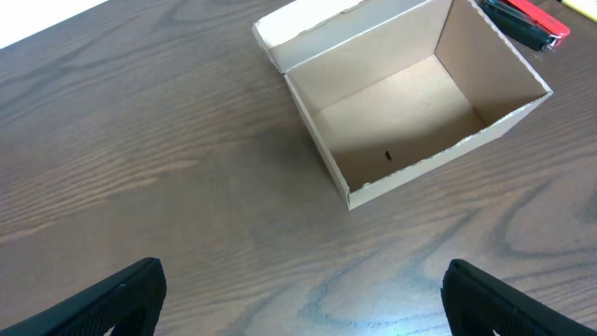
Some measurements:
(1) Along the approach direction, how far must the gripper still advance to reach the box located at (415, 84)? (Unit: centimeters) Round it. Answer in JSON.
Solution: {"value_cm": 31}
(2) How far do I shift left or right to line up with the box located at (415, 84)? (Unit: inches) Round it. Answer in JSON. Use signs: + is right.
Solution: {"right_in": 6}
